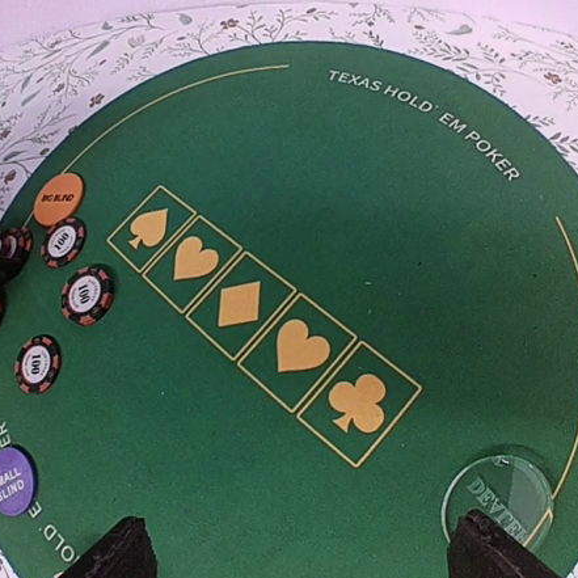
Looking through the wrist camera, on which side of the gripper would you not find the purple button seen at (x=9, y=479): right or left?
right

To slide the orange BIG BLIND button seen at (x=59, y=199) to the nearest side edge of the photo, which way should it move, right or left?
left

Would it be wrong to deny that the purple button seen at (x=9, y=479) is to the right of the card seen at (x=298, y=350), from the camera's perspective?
no

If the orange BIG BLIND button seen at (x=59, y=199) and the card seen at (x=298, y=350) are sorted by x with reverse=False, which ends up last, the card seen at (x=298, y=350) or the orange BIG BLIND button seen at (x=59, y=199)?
the card

